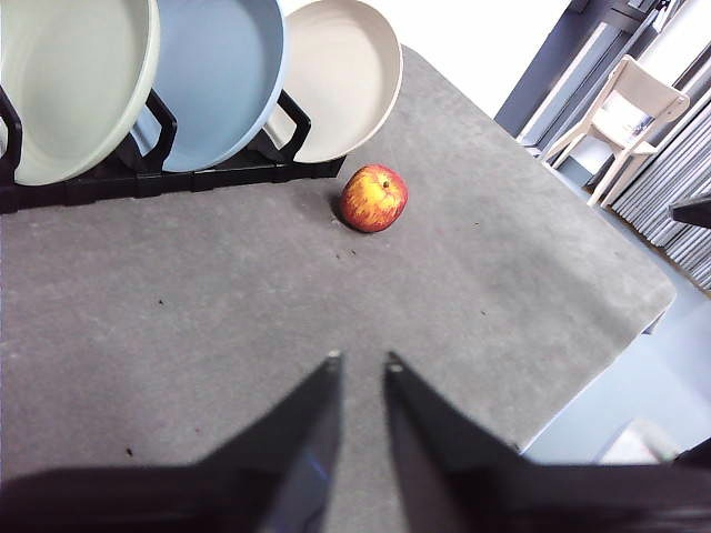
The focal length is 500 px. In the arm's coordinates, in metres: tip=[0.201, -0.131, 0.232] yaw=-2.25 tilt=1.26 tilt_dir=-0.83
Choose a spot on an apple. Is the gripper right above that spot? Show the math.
Apple: at (373, 198)
Where the gripper would land: below the picture
Offset right in the picture ≈ 0.088 m
Offset up in the picture ≈ 0.380 m
Picture right, in the arm's axes = (cos(yaw), sin(yaw)) = (cos(-2.25), sin(-2.25)) = (-0.628, -0.778)
Picture up, in the arm's axes = (-sin(yaw), cos(yaw)) = (0.778, -0.628)
Move = offset right × picture right + offset up × picture up = 0.088 × (-0.628, -0.778) + 0.380 × (0.778, -0.628) = (0.240, -0.307) m
Goal = tip + move = (0.201, -0.131) + (0.240, -0.307) = (0.441, -0.438) m
Distance to move = √(0.240² + (-0.307)²) = 0.390 m
Lined up (within 0.02 m)? 0.390 ≥ 0.02, so no
